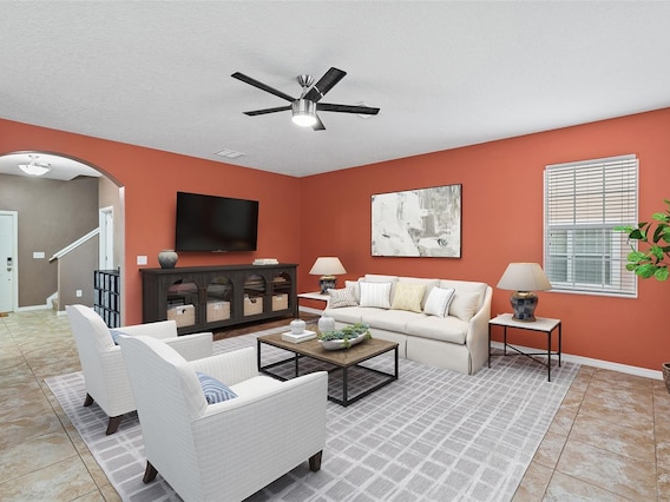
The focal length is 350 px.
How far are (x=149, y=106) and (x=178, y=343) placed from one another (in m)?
2.34

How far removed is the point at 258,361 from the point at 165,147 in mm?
3302

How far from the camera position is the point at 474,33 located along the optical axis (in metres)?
2.22

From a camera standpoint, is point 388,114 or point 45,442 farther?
point 388,114

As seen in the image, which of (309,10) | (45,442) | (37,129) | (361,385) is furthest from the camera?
(37,129)

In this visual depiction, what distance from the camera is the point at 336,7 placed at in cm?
201

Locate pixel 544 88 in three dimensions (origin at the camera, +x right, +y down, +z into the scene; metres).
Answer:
(1.81, -1.40, 2.97)

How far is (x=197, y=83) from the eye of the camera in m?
3.00

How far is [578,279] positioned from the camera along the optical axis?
3.85 metres

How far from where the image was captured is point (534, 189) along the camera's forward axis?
411cm

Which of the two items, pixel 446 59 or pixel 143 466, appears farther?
pixel 446 59

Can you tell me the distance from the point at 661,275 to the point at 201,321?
17.0 feet

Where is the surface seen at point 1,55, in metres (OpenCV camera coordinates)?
(-2.38, -1.40, 2.58)

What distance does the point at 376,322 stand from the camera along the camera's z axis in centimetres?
429

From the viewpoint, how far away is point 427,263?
5158mm

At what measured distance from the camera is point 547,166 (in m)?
4.01

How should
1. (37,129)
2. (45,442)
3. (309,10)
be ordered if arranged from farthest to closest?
1. (37,129)
2. (45,442)
3. (309,10)

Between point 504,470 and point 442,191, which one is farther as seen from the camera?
point 442,191

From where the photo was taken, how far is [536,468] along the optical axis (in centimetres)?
205

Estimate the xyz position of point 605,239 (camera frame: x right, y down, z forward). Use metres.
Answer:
(2.91, -0.12, 3.68)

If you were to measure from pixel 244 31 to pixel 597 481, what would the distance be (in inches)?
134

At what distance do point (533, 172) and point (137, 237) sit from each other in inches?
204

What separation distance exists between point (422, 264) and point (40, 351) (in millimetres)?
5080
